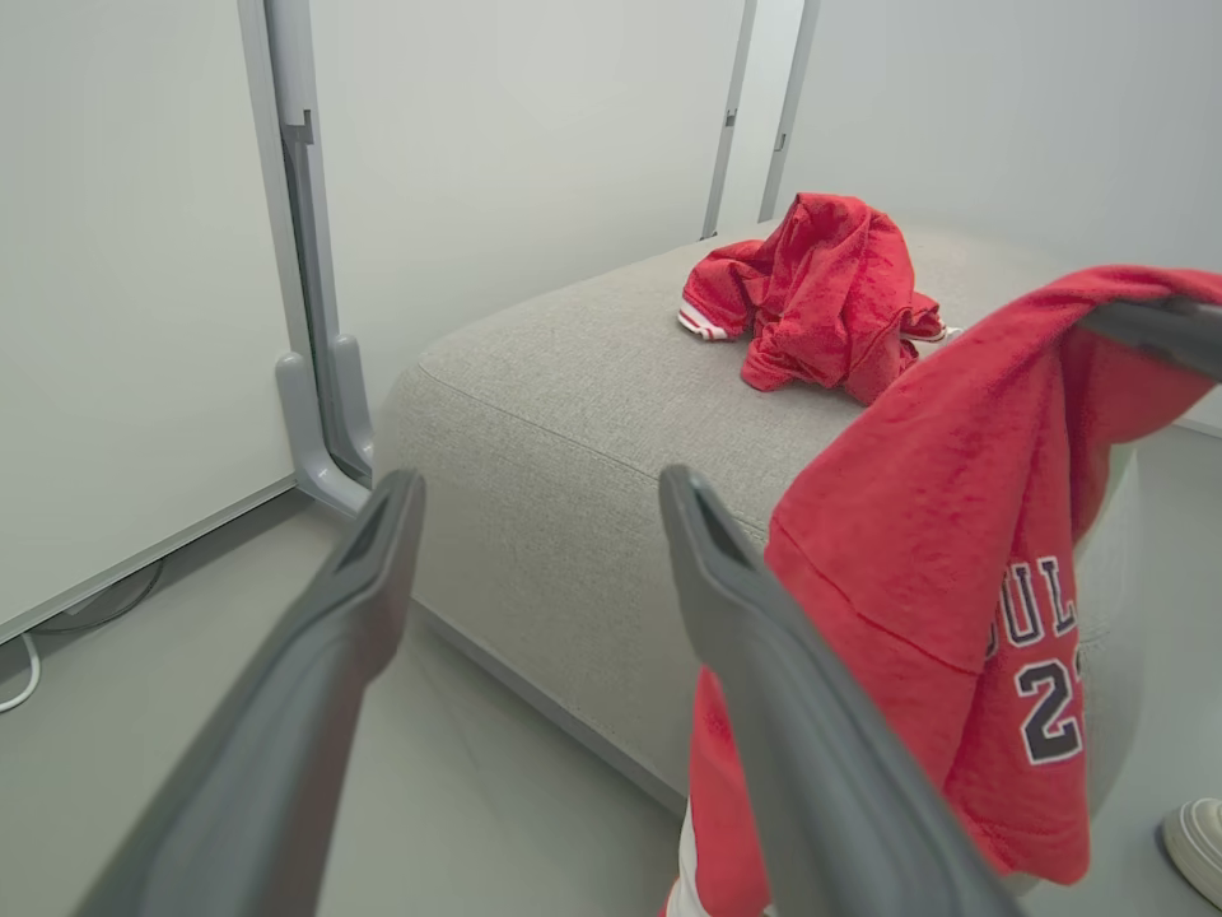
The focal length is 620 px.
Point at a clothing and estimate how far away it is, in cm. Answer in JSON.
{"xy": [817, 284], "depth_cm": 40.9}
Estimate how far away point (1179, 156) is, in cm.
97.8
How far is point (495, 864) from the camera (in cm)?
50.8
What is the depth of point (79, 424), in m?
0.578
